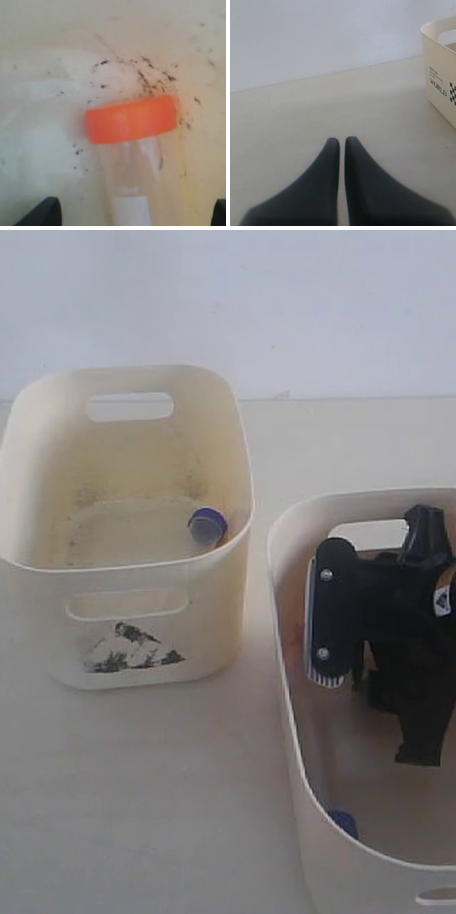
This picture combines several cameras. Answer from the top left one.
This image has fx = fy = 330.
Question: What tool-frame translation puts the tip on the orange-capped tube at (x=132, y=188)? Measure in m. No need to be exact. Format: JSON Count left and up and forward as positive.
Answer: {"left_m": 0.00, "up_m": 0.00, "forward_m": 0.02}

